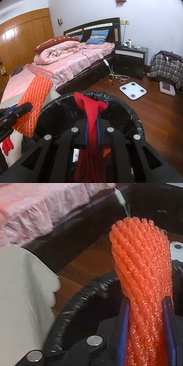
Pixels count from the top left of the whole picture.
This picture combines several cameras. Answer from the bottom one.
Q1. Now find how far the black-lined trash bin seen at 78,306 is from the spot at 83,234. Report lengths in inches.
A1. 38.0 inches.

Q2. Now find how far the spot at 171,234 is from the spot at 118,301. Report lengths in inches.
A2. 48.2 inches.

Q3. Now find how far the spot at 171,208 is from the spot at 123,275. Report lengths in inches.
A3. 52.7 inches.

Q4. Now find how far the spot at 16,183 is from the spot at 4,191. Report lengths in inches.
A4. 4.4 inches.

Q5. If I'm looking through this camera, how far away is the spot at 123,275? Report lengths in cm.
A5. 12.5 centimetres.

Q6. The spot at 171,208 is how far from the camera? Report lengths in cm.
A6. 126.0 centimetres.

